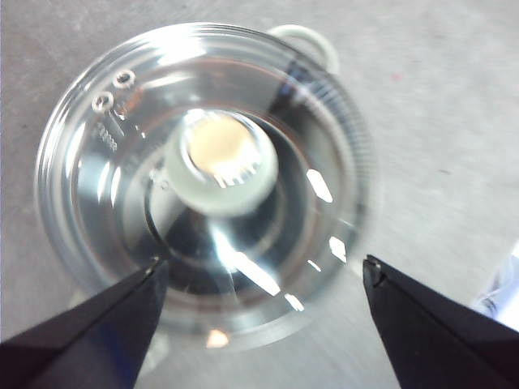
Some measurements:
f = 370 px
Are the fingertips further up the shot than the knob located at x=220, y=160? No.
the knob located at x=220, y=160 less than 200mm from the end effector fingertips Yes.
